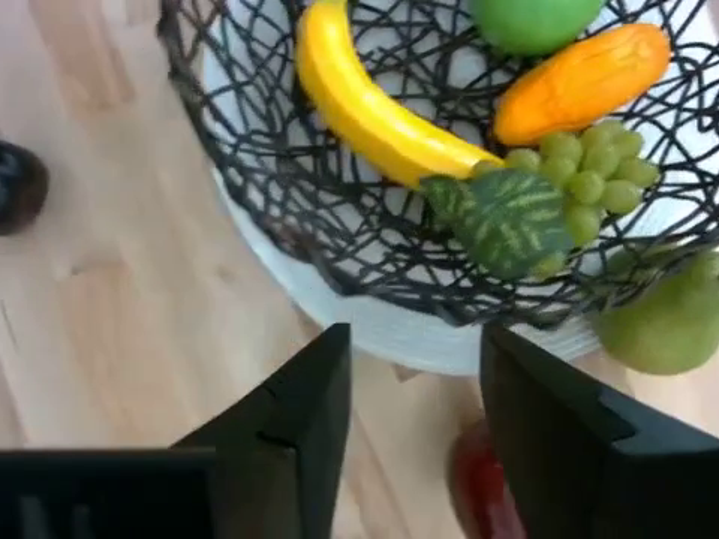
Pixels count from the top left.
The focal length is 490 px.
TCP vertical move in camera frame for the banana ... Up
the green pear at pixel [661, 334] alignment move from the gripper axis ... 5.7 inches right, 2.9 inches down
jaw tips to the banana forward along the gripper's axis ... 7.3 inches
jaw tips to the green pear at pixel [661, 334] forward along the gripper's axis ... 5.6 inches
